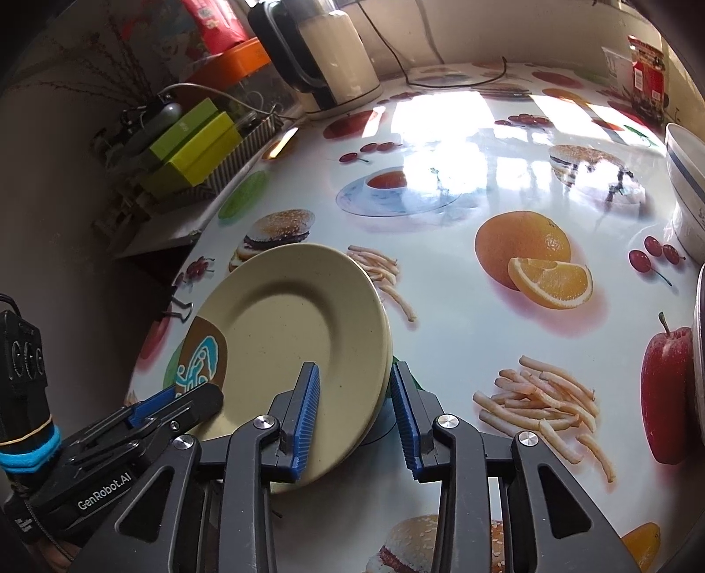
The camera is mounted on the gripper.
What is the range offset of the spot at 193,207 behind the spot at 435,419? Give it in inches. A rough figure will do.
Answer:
13 inches
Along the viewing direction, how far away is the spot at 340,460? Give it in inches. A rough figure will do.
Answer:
4 inches
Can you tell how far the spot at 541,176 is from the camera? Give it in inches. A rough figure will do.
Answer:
6 inches
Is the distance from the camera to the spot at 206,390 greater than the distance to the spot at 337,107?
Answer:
No
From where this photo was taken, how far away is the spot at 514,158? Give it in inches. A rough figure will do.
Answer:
7 inches
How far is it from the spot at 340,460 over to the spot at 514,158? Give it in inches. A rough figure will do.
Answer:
10 inches
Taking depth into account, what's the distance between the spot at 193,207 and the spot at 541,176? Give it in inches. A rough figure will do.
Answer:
20 inches
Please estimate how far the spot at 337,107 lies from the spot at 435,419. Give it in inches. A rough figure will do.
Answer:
17 inches
